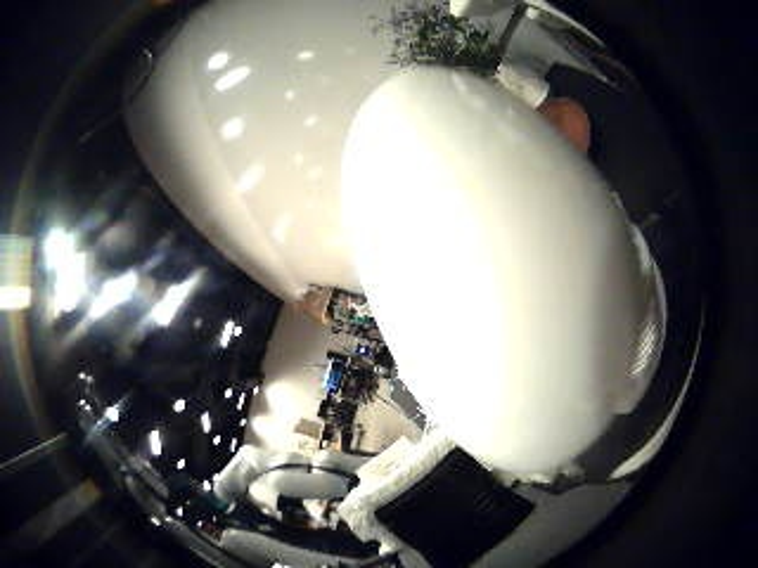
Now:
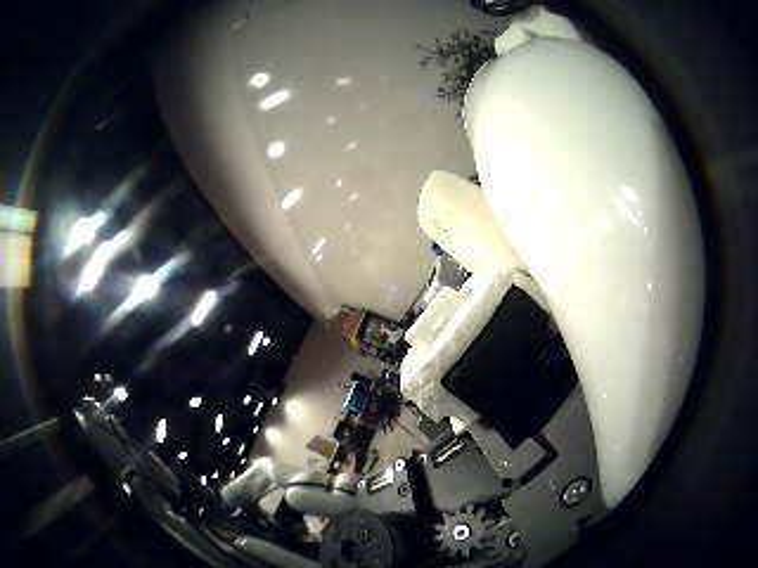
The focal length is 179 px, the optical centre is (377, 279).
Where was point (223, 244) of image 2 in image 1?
[183, 235]
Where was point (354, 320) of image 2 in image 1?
[322, 299]
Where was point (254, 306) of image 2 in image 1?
[221, 296]
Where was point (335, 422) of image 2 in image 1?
[317, 402]
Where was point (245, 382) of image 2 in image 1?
[223, 375]
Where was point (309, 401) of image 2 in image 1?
[288, 384]
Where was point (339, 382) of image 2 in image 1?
[316, 361]
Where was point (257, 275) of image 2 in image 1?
[220, 264]
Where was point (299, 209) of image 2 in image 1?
[258, 191]
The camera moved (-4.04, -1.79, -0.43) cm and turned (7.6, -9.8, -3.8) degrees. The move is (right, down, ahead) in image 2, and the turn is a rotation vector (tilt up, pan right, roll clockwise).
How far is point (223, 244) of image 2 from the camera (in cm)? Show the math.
In image 1: (183, 235)
Lens distortion: too large to triangulate
Depth ~ 269.2 cm
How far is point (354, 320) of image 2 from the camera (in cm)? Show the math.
In image 1: (322, 299)
Lens distortion: small
With the camera's turn undone = (322, 299) rotated by (-7.6, 9.8, 3.8) degrees = (351, 320)
Shift in x = 351 - 354 = -3 px, too small to triangulate
Depth ~ 259.9 cm
